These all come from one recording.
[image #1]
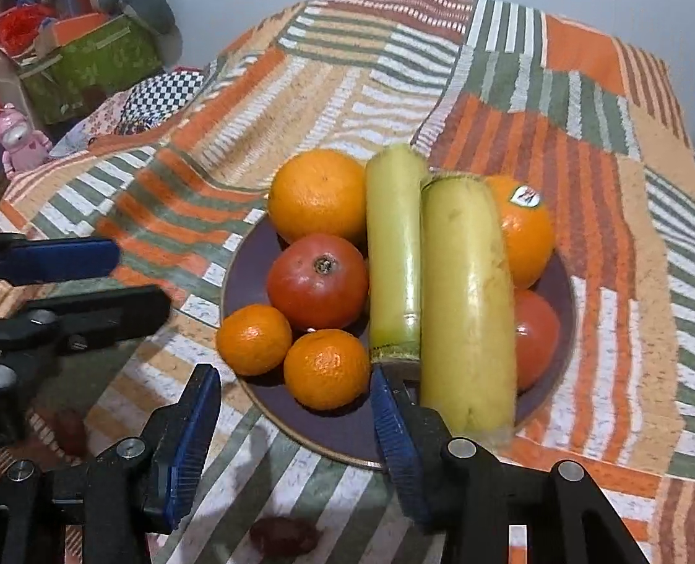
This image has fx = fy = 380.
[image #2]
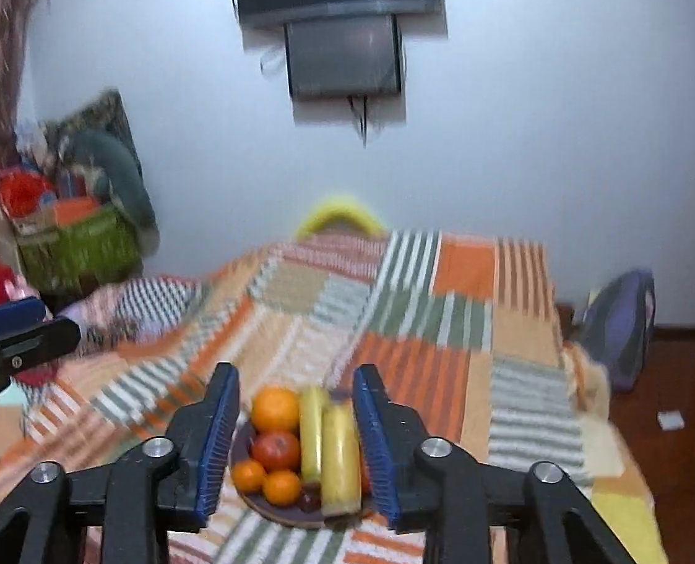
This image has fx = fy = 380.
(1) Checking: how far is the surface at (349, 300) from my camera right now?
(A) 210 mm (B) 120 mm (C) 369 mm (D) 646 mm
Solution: D
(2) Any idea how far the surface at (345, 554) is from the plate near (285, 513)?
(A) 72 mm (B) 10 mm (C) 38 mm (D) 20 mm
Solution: A
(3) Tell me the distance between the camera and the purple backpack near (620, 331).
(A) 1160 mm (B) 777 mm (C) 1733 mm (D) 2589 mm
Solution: A
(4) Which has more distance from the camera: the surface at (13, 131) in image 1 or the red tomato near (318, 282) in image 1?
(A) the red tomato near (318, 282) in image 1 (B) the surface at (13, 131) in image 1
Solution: B
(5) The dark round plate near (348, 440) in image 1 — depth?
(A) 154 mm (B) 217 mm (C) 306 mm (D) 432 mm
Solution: A
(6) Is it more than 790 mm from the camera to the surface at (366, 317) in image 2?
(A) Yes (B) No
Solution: B
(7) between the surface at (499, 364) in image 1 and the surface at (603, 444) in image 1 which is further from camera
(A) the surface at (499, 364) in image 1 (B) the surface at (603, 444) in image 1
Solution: B
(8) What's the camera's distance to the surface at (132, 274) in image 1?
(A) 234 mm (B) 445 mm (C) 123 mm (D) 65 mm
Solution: A
